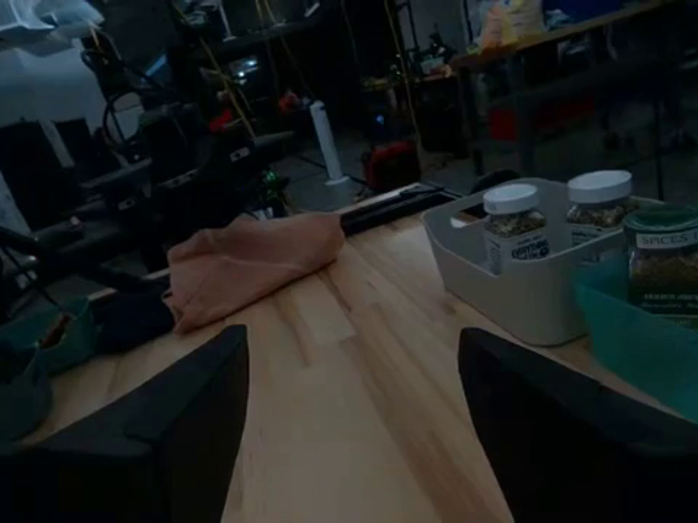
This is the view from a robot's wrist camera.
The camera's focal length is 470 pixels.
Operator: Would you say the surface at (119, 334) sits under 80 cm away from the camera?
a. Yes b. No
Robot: a.
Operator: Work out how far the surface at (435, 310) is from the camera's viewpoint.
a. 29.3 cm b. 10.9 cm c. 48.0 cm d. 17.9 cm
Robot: c.
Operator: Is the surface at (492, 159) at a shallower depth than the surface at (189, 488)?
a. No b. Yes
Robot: a.
